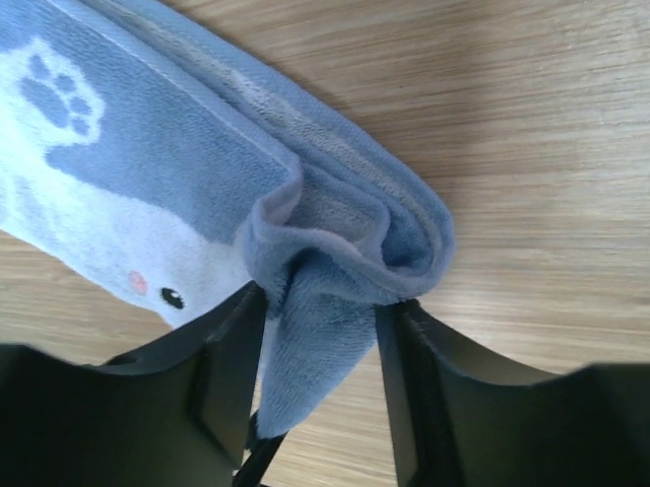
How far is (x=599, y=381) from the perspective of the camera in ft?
0.111

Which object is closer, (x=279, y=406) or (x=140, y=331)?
(x=279, y=406)

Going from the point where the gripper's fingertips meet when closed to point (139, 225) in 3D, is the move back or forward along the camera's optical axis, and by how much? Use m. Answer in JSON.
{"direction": "forward", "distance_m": 0.021}

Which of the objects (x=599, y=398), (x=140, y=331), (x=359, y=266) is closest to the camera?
(x=599, y=398)

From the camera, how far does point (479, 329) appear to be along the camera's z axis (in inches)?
6.37

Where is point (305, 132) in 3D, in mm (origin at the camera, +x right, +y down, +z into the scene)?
(-7, -36, 129)

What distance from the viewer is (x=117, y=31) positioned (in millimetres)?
125

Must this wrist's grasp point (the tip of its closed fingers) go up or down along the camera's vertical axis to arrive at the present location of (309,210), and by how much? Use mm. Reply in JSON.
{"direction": "up", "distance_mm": 29}

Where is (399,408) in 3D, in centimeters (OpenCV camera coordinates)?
(1.9, 4.4, 10.5)

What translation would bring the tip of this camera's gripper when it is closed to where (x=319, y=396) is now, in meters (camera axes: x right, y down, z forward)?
(0.000, 0.041, 0.002)

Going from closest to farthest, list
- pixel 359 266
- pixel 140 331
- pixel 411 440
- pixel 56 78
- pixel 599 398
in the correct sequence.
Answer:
1. pixel 599 398
2. pixel 411 440
3. pixel 359 266
4. pixel 56 78
5. pixel 140 331

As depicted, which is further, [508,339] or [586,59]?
[508,339]

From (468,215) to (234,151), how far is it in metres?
0.083

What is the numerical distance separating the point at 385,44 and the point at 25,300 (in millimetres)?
304

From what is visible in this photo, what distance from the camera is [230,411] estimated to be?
9.5 centimetres

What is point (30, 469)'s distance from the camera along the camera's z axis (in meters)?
0.037

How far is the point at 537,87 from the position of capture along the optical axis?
10.8cm

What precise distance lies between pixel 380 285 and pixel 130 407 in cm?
8.1

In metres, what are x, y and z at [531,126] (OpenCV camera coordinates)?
(0.059, -0.034, 0.114)

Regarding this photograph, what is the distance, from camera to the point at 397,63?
0.116 meters

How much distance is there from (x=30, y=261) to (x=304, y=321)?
213mm

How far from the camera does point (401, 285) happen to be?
0.121 meters

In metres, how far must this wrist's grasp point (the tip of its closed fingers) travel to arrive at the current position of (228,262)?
0.040

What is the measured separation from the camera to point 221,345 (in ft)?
0.284

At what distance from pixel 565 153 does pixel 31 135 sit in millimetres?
195

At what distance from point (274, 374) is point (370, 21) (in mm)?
121

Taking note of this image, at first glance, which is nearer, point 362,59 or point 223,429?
point 223,429
